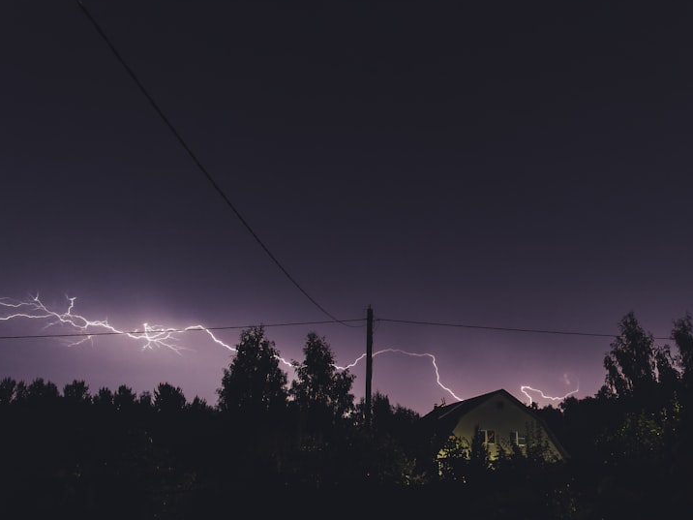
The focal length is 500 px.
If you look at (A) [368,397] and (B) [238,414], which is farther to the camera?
(B) [238,414]

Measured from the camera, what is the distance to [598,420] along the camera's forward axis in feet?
162

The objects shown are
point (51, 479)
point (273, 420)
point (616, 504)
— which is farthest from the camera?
point (273, 420)

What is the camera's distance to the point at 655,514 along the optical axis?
1.75 m

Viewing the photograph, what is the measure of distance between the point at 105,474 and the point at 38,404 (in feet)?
152

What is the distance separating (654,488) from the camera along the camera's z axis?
182 cm

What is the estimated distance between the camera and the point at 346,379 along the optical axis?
35.2 m

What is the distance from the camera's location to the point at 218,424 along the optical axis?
127 feet

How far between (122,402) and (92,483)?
59.0 m

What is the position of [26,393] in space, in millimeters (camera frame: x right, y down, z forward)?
(-37055, 15786, 60301)

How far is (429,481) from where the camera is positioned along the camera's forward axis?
21.8 feet

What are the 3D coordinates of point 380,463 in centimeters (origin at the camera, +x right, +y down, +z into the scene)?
(60, 352, 843)

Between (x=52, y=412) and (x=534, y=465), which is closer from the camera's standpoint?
(x=534, y=465)

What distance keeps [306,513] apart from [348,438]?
2283mm

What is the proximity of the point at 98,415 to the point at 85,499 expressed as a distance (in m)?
42.5

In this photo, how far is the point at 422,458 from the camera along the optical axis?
305 inches

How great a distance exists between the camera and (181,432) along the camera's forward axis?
47.3 m

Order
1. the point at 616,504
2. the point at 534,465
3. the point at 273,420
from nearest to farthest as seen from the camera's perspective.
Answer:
the point at 616,504, the point at 534,465, the point at 273,420

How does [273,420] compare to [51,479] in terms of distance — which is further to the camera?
[273,420]

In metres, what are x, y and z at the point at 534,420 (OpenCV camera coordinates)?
(11.12, 9.54, 28.29)

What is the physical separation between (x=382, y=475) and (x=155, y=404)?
189 feet

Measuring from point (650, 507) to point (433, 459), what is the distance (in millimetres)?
6045

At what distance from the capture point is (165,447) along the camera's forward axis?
40.3 feet
